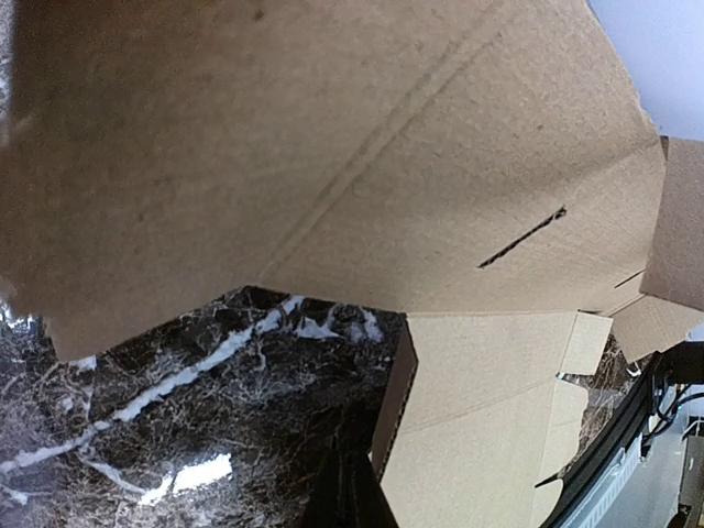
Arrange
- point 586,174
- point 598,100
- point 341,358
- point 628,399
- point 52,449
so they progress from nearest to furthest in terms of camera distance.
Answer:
point 598,100 → point 586,174 → point 52,449 → point 341,358 → point 628,399

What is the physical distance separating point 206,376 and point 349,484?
8.5cm

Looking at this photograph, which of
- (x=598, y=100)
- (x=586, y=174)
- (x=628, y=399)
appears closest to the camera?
(x=598, y=100)

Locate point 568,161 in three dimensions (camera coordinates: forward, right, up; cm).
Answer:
(6.5, 4.5, 2.1)

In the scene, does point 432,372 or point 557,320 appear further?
point 557,320

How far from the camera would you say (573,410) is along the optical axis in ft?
0.823

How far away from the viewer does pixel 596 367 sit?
0.854ft

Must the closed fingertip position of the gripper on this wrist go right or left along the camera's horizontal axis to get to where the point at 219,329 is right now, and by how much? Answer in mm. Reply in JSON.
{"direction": "left", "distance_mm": 52}

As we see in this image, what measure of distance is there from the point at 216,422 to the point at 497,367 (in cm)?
13.5

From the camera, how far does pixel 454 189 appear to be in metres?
0.067

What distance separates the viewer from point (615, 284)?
7.28 inches

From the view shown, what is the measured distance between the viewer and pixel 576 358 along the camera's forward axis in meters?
0.237

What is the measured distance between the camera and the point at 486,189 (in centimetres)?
6.9

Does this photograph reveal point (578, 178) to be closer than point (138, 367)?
Yes

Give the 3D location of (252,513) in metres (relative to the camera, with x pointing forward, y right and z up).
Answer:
(0.139, -0.040, -0.109)

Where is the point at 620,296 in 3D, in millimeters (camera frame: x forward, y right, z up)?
(222, 202, -22)

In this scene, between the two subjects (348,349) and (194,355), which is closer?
(194,355)

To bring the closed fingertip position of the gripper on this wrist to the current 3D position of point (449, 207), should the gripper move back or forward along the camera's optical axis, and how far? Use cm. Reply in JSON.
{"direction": "back", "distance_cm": 2.1}

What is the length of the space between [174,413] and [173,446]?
1.4cm

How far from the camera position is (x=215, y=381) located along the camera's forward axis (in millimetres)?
141

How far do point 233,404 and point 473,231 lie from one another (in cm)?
11.5

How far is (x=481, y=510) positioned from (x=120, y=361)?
207 mm

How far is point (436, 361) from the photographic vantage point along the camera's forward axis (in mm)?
146

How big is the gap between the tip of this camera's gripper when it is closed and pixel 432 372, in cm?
6.4

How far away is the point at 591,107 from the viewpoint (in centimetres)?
5.1

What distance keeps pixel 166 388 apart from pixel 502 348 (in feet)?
0.510

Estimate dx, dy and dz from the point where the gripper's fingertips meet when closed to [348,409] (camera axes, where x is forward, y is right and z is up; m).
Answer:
(0.074, 0.000, -0.012)
